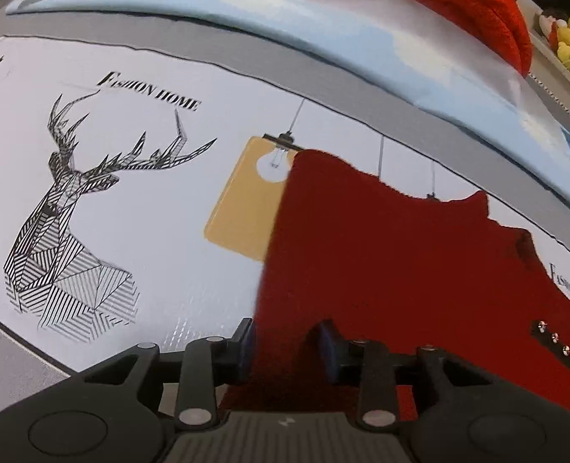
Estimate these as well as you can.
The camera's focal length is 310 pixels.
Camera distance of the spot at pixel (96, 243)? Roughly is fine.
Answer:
about 20 centimeters
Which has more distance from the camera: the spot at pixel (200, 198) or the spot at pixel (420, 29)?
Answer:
the spot at pixel (420, 29)
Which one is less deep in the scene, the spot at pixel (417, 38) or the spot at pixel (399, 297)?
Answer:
the spot at pixel (399, 297)
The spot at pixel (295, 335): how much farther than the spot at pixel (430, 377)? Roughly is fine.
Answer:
about 11 centimeters
